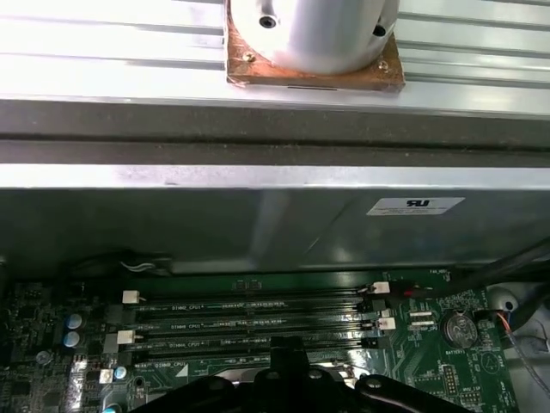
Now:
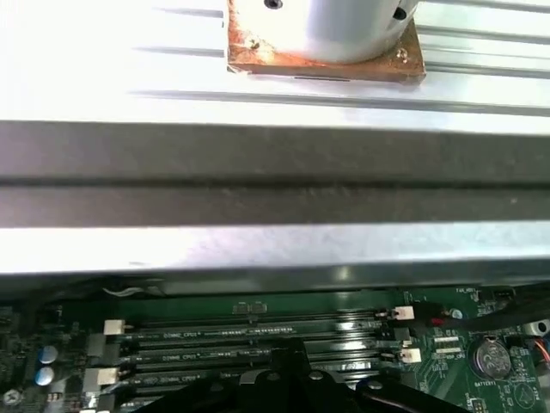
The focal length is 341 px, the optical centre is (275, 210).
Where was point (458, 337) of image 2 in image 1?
[431, 312]
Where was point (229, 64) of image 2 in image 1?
[229, 76]
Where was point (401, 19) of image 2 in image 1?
[381, 35]
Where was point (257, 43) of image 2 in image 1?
[253, 57]
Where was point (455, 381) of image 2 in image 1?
[428, 350]
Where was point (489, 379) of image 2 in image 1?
[458, 348]
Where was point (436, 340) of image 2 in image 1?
[411, 314]
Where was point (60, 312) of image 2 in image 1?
[83, 288]
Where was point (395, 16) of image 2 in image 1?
[375, 33]
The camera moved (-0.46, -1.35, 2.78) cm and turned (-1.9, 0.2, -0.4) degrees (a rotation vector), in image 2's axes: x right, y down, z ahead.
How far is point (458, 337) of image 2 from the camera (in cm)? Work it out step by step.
Same point in image 1: (431, 312)
Lens distortion: small
With the camera's turn undone = (431, 312) rotated by (1.9, -0.2, 0.4) degrees = (427, 301)
Disparity in y = 301 - 337 = -36 px
Pixels from centre = 301 - 210 = 91 px
Depth = (focal length * move down - pixels from centre * move ahead) / disparity = (341 * (-1.35) - 91 * 2.78) / (-36) = (-460.35 - 252.98) / (-36) = -713.33 / (-36) = 19.8 cm
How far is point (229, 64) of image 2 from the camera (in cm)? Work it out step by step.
Same point in image 1: (229, 76)
Lens distortion: small
With the camera's turn undone = (229, 76) rotated by (1.9, -0.2, 0.4) degrees = (228, 62)
Disparity in y = 62 - 64 = -2 px, too small to triangulate
Depth ~ 24.6 cm
